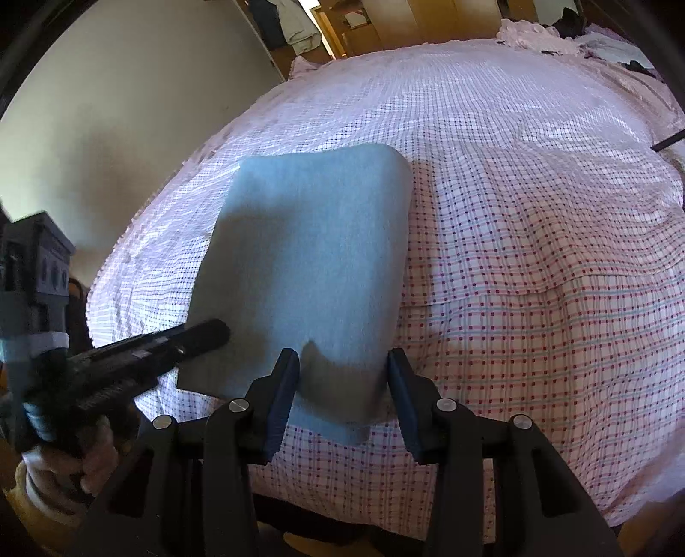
Input: So how far away from us is pixel x=296, y=454 in this picture, in millimetres?
Output: 141 millimetres
Input: Work out how far pixel x=284, y=240 is from the camera's viewpoint. Use millimetres.
Output: 164 millimetres
Input: Can you tell me which is farther away, pixel x=358, y=503 or pixel x=366, y=76?
Output: pixel x=366, y=76
Input: How far does the camera sit from pixel x=198, y=91, in millimetres?
Output: 1505 millimetres
Input: Measure pixel x=198, y=91 to pixel x=372, y=473, straight line. Use millimetres.
Output: 2564 millimetres
